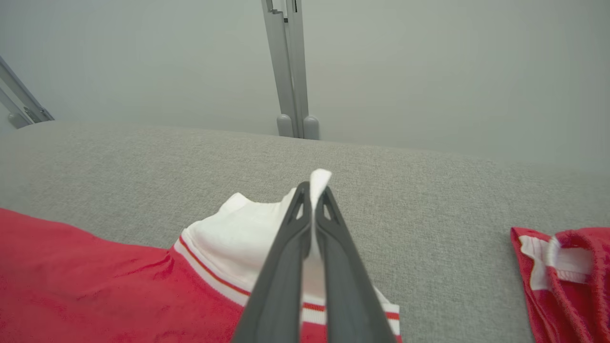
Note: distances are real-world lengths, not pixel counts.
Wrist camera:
measured distance the spot at (431, 162) to the spot at (428, 40)	29 centimeters
viewer distance to the spot at (431, 162)	27 centimeters
point-to-point distance the spot at (339, 120)–the spot at (505, 103)	34 centimeters
closer to viewer the spot at (149, 187) vs the spot at (339, 120)	The spot at (149, 187)
viewer distance to the spot at (428, 40)	43 centimeters
the spot at (505, 103) range from camera	47 centimeters
sensor-to-spot at (214, 330) distance	14 centimeters
